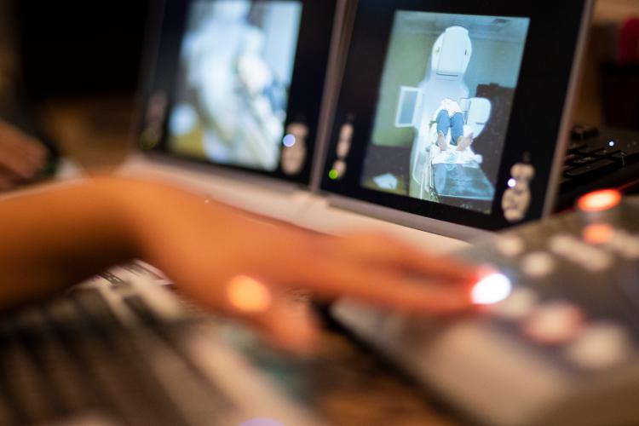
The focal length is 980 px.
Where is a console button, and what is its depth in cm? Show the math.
Position in the image: (600, 347)
Opposite edges: (565, 355), (630, 339)
Apparent size = sqrt((630 - 565)**2 + (355 - 339)**2) = 67 px
True size ~ 2.4 cm
Distance from the camera = focal length * true size / apparent size = 980 * 2.4 / 67 = 35.1 cm
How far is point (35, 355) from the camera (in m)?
0.414
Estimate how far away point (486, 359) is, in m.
0.359
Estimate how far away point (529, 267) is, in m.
0.410
